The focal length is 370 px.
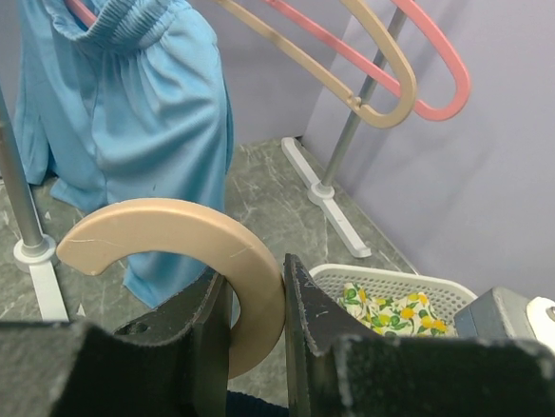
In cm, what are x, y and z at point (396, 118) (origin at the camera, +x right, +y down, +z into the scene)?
(13.0, -9.8, 40.8)

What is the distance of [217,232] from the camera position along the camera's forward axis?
11.0 cm

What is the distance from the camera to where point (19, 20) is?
0.491 meters

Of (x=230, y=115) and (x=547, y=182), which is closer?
(x=230, y=115)

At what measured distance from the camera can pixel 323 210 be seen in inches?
32.52

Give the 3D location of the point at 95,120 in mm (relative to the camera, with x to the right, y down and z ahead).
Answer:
(-217, -105, 442)

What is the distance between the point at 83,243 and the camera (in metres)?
0.114

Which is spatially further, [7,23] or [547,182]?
[547,182]

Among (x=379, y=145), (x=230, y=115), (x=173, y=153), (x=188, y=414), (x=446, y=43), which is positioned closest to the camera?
(x=188, y=414)

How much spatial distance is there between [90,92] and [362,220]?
1.983ft

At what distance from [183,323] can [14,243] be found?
2.088 ft

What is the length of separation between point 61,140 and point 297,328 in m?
0.597

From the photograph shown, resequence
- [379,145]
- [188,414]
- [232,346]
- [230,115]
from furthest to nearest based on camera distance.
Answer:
[379,145]
[230,115]
[232,346]
[188,414]

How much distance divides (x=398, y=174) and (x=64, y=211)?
66.4 cm

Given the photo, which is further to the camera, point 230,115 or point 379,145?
point 379,145

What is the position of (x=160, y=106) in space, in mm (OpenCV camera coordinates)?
(-101, -88, 323)

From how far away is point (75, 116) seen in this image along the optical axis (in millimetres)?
475

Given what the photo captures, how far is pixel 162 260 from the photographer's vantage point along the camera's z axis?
0.449 m

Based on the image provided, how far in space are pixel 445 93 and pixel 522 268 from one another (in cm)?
34.4

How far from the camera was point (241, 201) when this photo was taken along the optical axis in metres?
0.780

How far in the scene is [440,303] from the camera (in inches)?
25.63

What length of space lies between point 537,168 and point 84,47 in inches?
25.91

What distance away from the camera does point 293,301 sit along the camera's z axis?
98 mm
